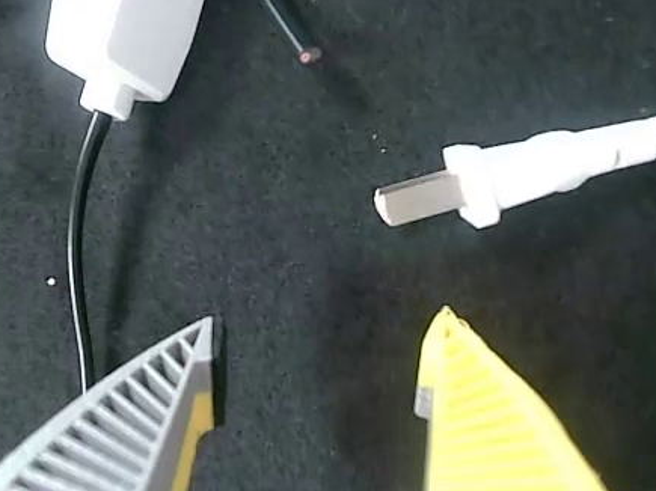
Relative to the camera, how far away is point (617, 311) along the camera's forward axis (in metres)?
0.14

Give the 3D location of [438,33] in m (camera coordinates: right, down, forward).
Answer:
(0.024, -0.046, 0.153)

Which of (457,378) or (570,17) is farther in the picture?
(570,17)

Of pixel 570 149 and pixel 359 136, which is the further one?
pixel 359 136

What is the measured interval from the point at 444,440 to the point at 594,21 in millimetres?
92

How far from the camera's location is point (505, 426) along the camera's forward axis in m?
0.10

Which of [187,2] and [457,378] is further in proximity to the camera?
[187,2]

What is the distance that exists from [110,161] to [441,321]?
0.09 m

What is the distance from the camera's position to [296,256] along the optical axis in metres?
0.15

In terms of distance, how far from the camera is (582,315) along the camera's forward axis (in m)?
0.14

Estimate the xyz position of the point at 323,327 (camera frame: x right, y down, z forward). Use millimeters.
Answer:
(-1, 18, 150)

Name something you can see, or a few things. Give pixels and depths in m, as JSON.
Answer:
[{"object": "loose plug", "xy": [525, 170], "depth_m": 0.132}]

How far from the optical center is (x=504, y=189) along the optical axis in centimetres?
13.2

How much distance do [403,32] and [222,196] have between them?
0.06 m

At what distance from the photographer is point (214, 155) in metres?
0.16

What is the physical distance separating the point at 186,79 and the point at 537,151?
8.5 centimetres

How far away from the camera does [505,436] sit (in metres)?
0.10

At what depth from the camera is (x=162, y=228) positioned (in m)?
0.16
